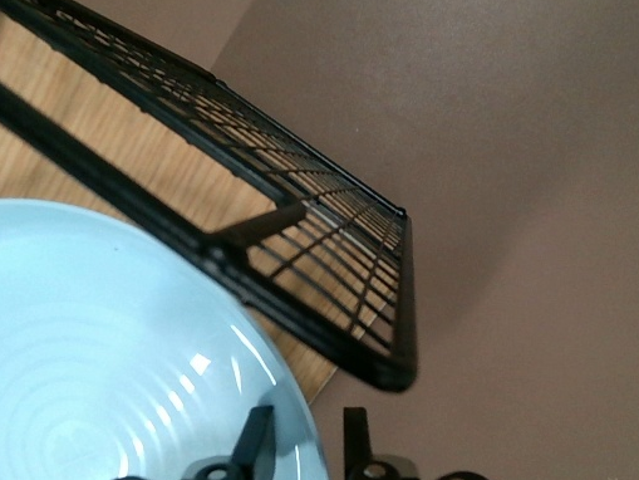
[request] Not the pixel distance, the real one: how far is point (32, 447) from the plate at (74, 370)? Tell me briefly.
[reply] They're about 36 mm apart.
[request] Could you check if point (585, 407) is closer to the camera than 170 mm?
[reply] No
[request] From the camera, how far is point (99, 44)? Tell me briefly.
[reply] That's 170 mm.
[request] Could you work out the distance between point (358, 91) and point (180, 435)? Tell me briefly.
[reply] About 219 mm.
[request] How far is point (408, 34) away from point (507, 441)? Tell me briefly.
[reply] Roughly 266 mm in a straight line.
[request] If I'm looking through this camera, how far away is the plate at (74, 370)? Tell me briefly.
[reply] Close to 167 mm.
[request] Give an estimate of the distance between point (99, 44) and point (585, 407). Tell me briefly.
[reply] They're about 327 mm apart.
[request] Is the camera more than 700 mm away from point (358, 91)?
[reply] No
